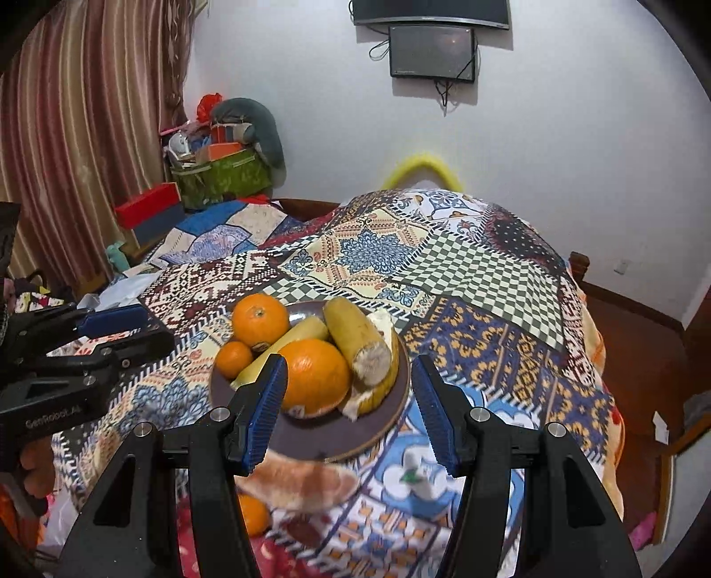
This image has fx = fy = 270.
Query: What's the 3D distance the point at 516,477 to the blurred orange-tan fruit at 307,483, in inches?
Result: approx. 6.7 inches
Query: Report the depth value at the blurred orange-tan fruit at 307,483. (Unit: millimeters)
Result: approx. 158 millimeters
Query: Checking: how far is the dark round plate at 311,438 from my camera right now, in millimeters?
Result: approx. 203 millimeters
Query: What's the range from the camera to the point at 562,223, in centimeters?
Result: approx. 104.3 centimeters
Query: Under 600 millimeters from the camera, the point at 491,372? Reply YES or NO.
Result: YES
